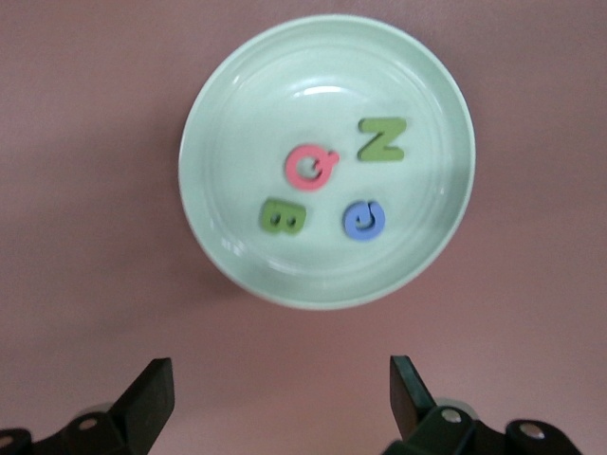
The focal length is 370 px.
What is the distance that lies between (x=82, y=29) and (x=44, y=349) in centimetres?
25.1

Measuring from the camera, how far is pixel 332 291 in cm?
28.7

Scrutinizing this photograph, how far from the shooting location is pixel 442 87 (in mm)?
233

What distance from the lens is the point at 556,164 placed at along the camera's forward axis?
28.0cm

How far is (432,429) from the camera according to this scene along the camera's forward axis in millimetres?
97

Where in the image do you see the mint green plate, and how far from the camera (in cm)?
[237,123], 24.6 cm

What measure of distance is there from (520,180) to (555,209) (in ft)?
0.143

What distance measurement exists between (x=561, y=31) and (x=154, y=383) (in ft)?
1.035

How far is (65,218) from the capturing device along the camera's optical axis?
0.865ft

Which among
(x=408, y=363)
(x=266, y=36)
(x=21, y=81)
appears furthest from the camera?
(x=21, y=81)

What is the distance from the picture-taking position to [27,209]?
0.848ft

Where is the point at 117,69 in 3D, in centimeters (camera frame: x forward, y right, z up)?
(23.1, -11.9, 10.1)

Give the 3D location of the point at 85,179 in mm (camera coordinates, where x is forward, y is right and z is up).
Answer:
(254, -154, 35)

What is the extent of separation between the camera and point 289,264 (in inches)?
11.29

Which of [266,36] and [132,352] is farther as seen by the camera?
[132,352]

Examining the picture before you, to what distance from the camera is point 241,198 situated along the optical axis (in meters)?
0.266

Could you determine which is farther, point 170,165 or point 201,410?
point 201,410

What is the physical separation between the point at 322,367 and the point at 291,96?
0.772 ft
